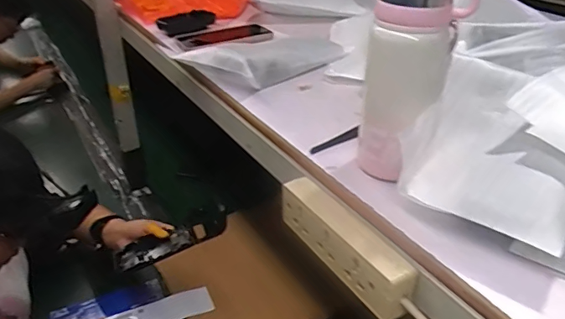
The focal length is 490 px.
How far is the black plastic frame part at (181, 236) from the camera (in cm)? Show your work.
Edges: (113, 262), (226, 213)
True size ≈ 22.9 cm
Apparent size = √((226 − 113)² + (262 − 213)²) = 123 px
Distance from the camera = focal length × true size ÷ apparent size = 490 × 22.9 ÷ 123 = 91.2 cm
